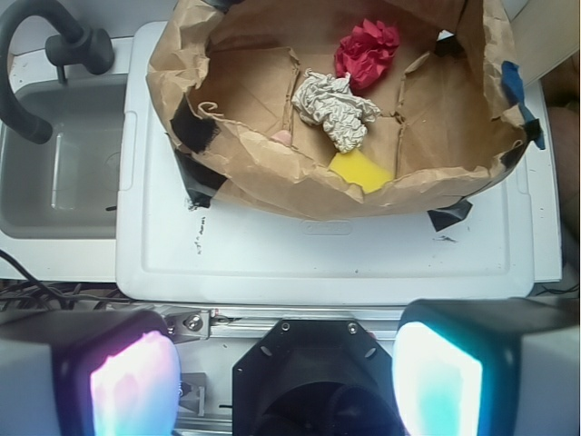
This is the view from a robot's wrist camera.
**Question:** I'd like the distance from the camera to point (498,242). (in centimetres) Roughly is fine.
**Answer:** 29 centimeters

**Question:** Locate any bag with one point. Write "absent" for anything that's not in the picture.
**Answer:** (246,187)

